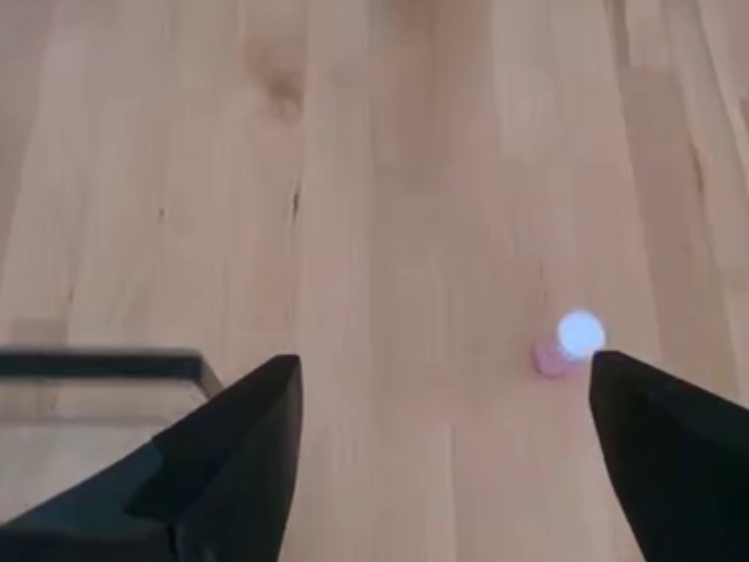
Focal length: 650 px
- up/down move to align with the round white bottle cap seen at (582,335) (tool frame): Down by 10.0 centimetres
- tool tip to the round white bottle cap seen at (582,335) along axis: 22.2 centimetres
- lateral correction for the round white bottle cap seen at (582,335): Right
